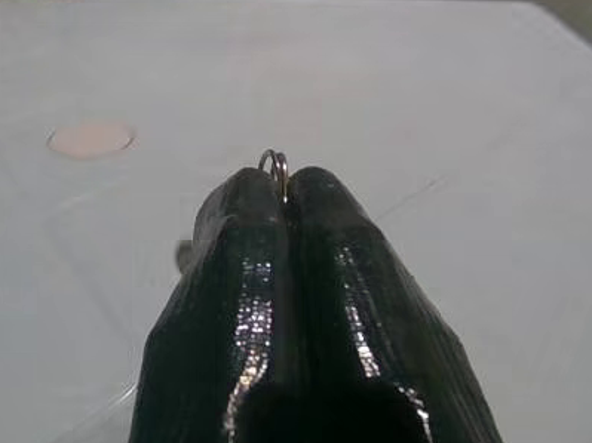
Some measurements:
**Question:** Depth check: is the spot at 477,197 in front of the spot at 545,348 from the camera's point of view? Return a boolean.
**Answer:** False

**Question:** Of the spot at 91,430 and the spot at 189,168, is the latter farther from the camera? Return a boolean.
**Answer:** True

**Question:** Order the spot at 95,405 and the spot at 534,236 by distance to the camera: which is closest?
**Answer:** The spot at 95,405.

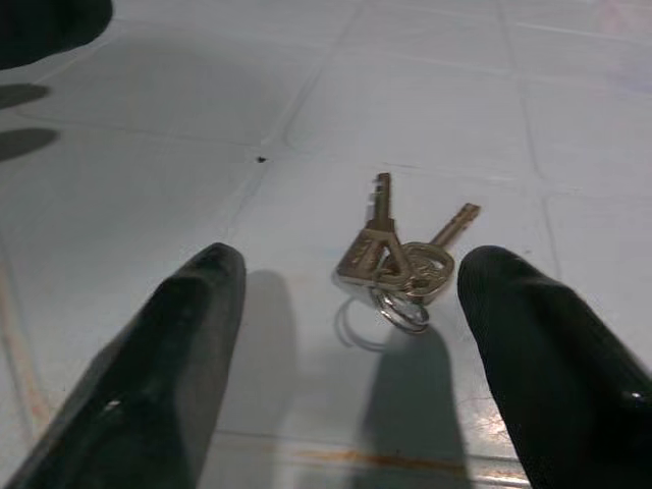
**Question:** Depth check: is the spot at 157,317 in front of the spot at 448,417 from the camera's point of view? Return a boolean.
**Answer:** True

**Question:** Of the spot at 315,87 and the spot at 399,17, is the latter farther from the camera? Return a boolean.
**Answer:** True

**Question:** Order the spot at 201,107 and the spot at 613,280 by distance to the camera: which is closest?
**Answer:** The spot at 613,280.

